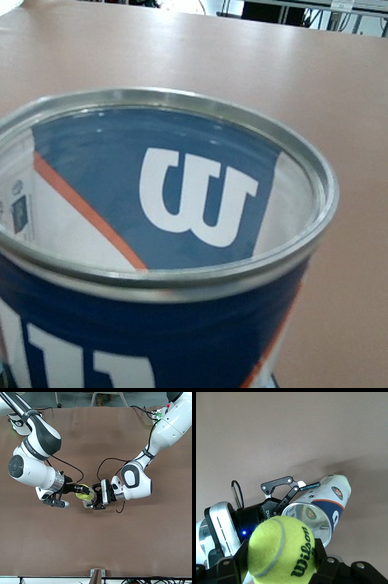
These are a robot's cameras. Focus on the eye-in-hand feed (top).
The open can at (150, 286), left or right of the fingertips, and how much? right by 0.9 centimeters
